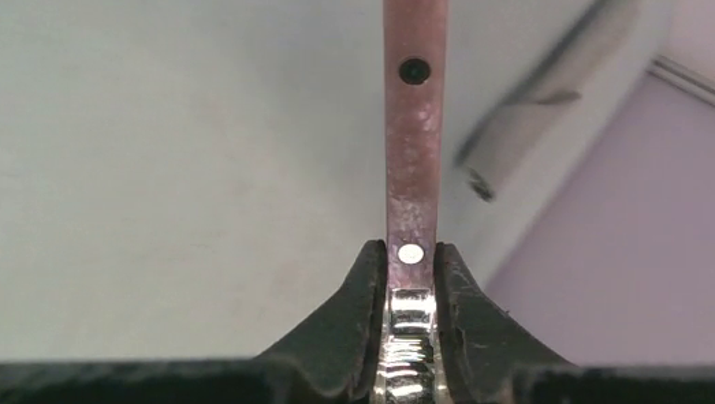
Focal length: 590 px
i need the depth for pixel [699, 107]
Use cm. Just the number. 91.7
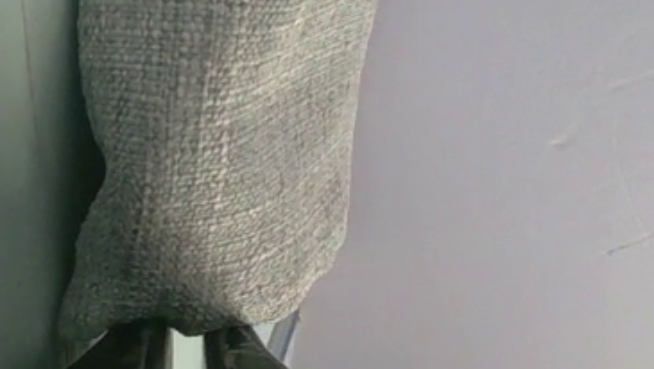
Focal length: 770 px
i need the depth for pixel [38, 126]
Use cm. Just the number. 9.2
